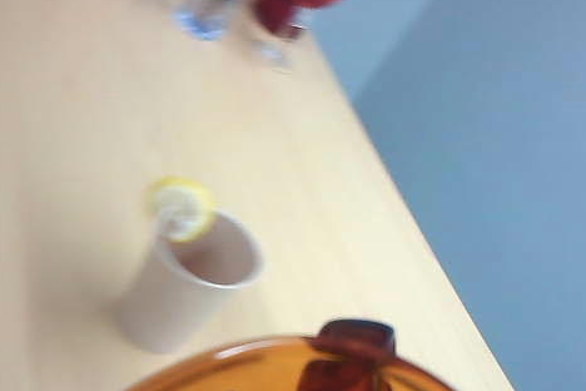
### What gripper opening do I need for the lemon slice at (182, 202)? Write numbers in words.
forty millimetres

